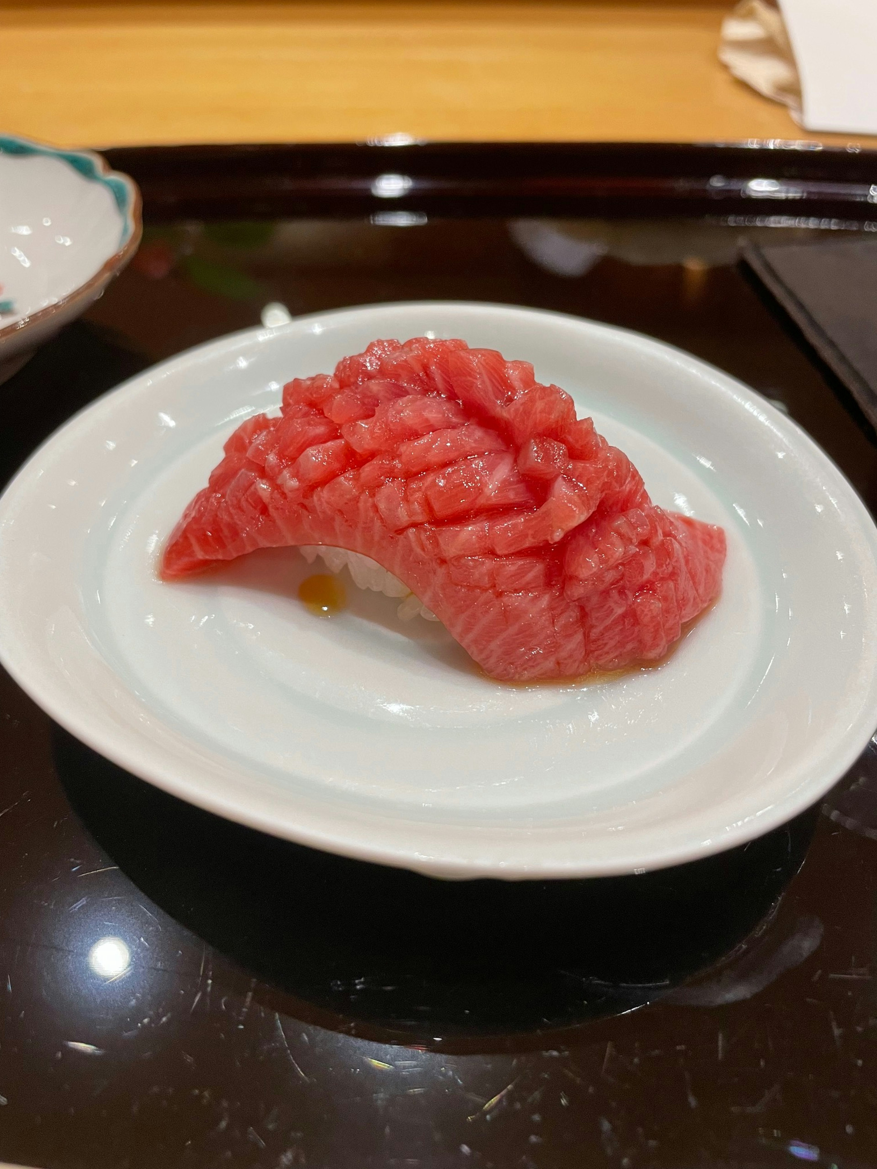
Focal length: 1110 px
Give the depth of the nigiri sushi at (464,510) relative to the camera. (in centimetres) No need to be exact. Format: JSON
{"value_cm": 15}
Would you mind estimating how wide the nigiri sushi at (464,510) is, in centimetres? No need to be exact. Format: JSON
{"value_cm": 4}
